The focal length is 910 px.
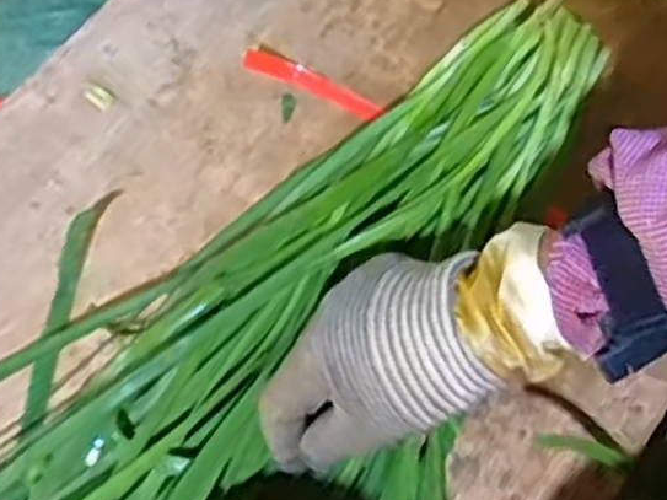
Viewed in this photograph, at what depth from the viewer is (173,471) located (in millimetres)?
456

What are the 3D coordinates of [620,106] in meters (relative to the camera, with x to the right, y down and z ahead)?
(0.180, -0.090, 0.541)

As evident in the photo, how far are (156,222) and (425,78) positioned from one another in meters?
0.178

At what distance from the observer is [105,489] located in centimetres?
45.5

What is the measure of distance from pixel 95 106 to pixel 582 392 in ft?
1.108

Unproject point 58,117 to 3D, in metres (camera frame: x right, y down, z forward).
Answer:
(-0.162, -0.082, 0.578)

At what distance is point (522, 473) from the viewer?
471mm

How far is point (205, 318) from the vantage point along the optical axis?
0.476m

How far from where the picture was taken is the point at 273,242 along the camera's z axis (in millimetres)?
492

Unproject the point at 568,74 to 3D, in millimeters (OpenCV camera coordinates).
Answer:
(134, -100, 493)

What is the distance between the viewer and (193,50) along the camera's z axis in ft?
1.913

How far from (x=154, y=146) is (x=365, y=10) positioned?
6.21 inches

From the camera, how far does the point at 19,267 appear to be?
545mm

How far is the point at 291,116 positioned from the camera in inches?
22.14

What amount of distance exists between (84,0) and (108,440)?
601mm

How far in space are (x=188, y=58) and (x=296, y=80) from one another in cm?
7.0

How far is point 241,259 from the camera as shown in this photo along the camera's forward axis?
491 mm

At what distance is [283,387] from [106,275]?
0.525ft
